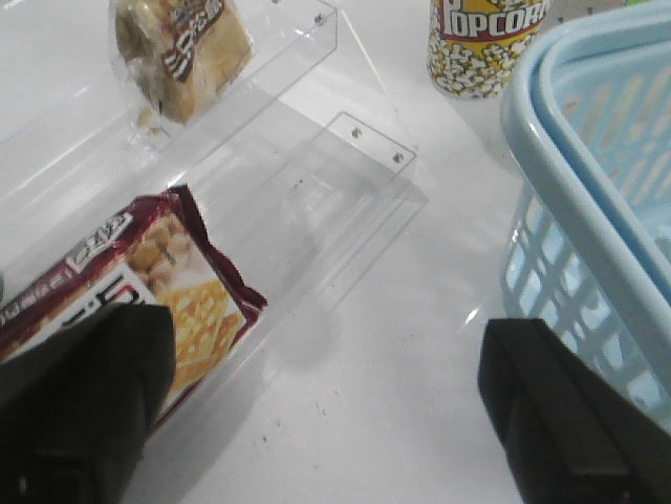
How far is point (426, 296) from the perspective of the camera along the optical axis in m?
0.38

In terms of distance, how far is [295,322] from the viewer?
1.224 feet

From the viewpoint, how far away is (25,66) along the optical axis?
0.53 meters

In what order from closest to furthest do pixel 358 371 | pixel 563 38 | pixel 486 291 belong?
pixel 563 38 < pixel 358 371 < pixel 486 291

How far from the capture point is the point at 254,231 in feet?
1.37

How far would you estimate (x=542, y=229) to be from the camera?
27.2cm

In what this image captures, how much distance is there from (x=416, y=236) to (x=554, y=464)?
13.32 inches

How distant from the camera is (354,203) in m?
0.43

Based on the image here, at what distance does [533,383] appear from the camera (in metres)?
0.09

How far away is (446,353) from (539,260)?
103mm

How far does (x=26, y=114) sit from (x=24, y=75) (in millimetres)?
60

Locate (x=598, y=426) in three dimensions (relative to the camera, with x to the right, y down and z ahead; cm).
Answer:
(3.9, 2.9, 7.7)

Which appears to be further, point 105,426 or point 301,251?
point 301,251

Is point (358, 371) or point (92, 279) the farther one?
point (358, 371)

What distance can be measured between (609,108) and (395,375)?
210mm

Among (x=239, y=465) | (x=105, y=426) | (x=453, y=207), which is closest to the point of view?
(x=105, y=426)

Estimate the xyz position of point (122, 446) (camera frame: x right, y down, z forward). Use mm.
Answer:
(-32, 33, 78)

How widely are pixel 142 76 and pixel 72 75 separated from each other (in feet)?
0.89

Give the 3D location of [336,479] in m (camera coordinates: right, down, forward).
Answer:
(0.000, 0.154, 0.318)

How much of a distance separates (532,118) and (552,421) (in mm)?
171

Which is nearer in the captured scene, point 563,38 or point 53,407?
point 53,407

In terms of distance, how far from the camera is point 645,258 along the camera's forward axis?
0.605ft

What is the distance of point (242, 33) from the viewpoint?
1.081 feet
